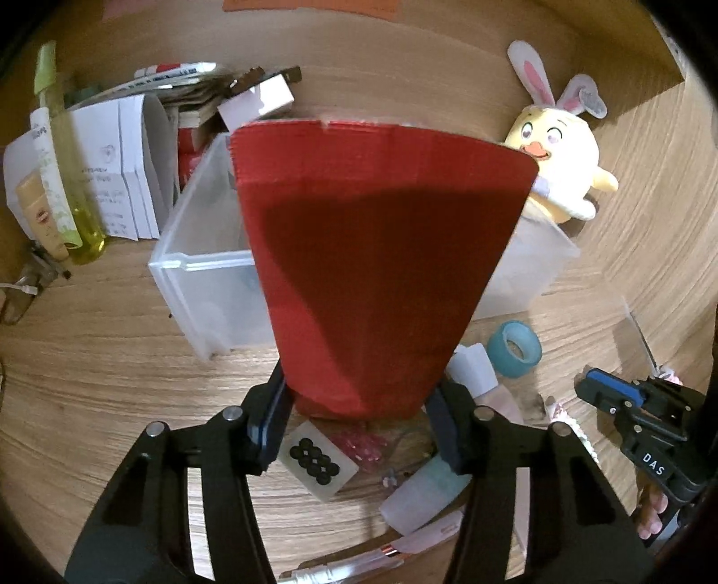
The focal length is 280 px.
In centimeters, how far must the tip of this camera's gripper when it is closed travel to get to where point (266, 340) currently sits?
5.5

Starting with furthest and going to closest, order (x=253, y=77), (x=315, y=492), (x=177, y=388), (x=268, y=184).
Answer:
(x=253, y=77) > (x=177, y=388) > (x=315, y=492) > (x=268, y=184)

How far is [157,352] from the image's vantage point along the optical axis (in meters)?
0.135

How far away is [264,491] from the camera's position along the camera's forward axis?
0.100 metres

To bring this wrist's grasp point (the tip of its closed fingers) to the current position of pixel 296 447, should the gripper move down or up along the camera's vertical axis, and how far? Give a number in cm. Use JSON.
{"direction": "down", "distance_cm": 3.4}

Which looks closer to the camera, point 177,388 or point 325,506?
point 325,506

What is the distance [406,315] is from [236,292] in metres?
0.075

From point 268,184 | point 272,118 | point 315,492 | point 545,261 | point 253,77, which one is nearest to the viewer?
point 268,184

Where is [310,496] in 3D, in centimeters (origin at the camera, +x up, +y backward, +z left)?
(-9.8, -10.3, 2.3)

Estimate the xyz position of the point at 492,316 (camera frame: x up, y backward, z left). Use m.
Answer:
(-0.020, -0.197, -0.104)

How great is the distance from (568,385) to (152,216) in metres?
0.368

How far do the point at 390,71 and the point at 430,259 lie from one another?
0.342 meters

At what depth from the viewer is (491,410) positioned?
0.248 ft

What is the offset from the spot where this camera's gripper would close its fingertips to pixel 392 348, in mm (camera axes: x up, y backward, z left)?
(18, 54, -10)

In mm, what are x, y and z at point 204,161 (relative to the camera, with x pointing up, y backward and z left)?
(81, -141, 98)

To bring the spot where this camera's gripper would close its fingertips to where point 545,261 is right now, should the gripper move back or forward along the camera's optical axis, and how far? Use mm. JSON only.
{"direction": "forward", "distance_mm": 21}

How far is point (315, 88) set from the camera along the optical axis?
267 mm

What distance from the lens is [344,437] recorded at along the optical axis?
119 millimetres

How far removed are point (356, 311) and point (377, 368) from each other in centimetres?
2.6

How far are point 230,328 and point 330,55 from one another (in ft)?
1.046

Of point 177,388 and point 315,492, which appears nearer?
point 315,492

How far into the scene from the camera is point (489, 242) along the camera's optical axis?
53 millimetres

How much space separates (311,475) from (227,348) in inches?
3.38

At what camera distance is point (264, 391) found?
3.47 inches

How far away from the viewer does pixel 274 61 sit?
8.97 inches

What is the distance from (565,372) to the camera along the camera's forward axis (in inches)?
6.74

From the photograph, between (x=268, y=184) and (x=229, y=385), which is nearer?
(x=268, y=184)
